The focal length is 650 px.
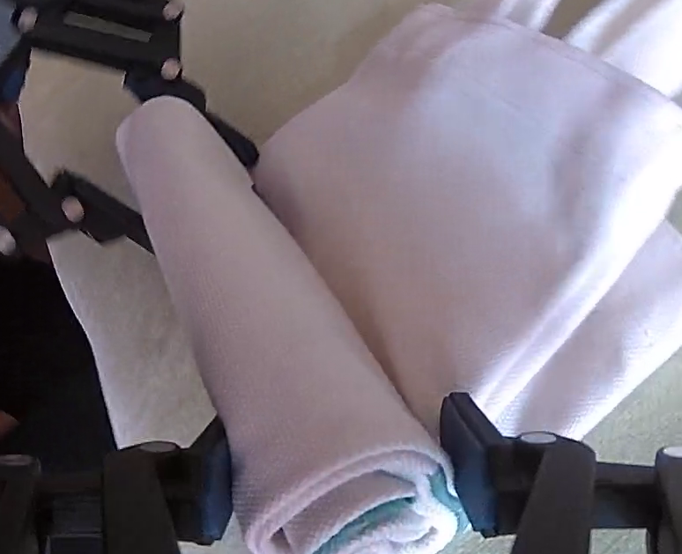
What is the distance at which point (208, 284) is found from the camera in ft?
0.510

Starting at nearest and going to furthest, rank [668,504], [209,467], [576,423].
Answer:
1. [668,504]
2. [209,467]
3. [576,423]

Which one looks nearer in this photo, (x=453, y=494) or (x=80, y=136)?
(x=453, y=494)

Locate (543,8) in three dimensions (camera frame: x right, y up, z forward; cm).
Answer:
(8.5, 11.2, 25.3)

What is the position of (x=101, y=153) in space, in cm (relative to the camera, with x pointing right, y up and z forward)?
(-14.4, 7.3, 37.5)

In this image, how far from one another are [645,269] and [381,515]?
0.346 ft

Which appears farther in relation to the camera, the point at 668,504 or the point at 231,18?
the point at 231,18

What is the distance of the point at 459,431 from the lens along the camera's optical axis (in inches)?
4.79

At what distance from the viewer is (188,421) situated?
0.753ft

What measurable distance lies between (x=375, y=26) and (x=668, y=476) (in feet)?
0.941

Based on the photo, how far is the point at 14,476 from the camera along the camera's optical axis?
0.268 ft

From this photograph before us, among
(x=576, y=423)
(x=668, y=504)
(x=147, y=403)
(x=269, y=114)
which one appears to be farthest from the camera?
(x=269, y=114)

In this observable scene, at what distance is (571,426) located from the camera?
0.165 m

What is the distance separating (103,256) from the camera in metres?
0.304

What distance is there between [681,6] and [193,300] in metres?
0.209

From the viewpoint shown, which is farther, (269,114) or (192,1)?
(192,1)

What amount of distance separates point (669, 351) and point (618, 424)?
0.025 metres

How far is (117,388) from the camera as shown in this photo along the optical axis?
0.256 m

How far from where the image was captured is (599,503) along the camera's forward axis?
90 mm

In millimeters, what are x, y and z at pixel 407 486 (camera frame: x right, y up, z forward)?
(12, -39, 118)

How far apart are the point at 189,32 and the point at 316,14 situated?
0.106 metres

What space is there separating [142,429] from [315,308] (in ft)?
0.412

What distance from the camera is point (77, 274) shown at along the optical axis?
1.009 ft
